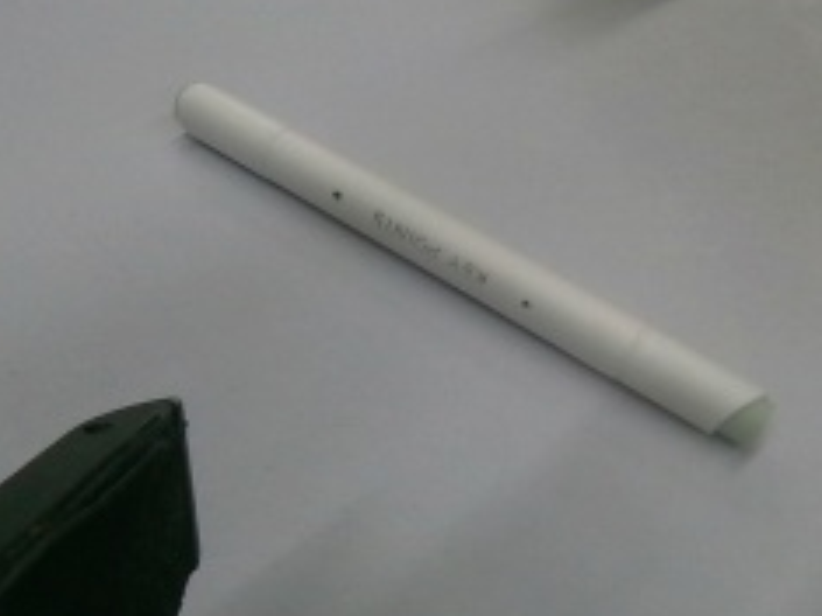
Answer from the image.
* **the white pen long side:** 14 cm
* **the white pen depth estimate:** 15 cm
